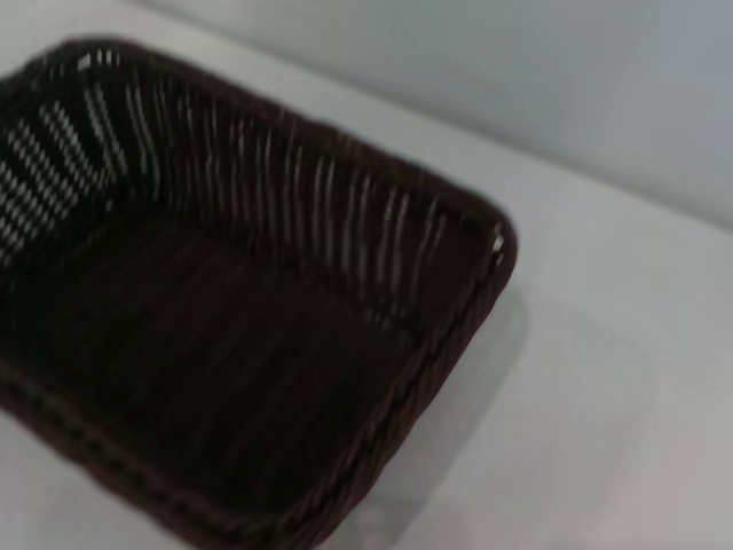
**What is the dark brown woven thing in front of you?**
A basket.

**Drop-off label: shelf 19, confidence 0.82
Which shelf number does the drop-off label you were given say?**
The drop-off label says shelf 19.

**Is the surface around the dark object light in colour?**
Yes, it is.

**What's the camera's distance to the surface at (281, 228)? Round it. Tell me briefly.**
The camera is 16 inches from the surface at (281, 228).

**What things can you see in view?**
I can see a dark woven basket on a pale surface, with a pale wall-like surface behind it.

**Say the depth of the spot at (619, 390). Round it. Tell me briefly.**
I'd say 15 inches.

